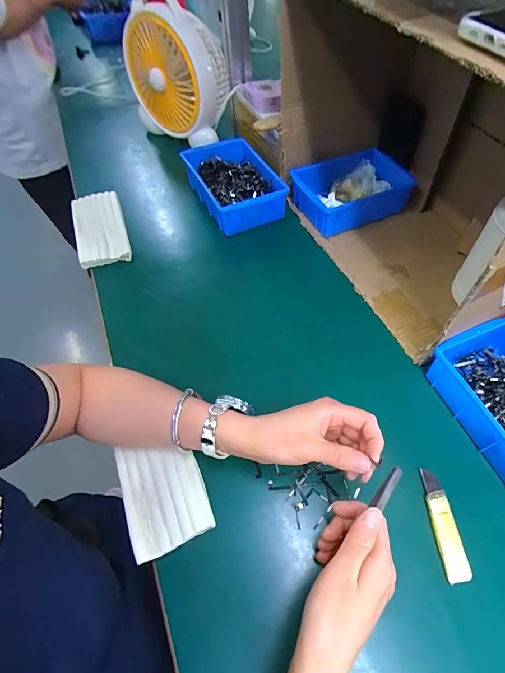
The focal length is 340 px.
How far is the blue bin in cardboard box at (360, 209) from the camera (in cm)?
64.0
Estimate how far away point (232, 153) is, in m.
0.614
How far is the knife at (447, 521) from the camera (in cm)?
36.6
